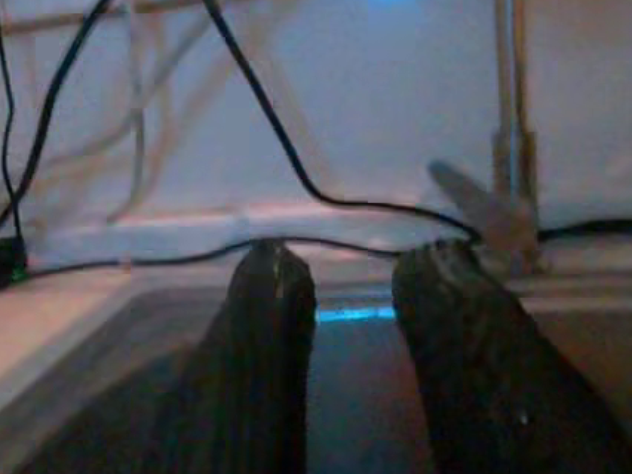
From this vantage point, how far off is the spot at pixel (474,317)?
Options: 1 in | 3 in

3 in

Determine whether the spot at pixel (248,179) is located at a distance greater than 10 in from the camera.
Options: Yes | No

Yes

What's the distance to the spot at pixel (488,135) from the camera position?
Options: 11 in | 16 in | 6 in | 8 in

16 in

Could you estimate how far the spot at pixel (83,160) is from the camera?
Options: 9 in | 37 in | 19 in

19 in

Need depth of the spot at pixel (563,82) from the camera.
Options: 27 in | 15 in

15 in

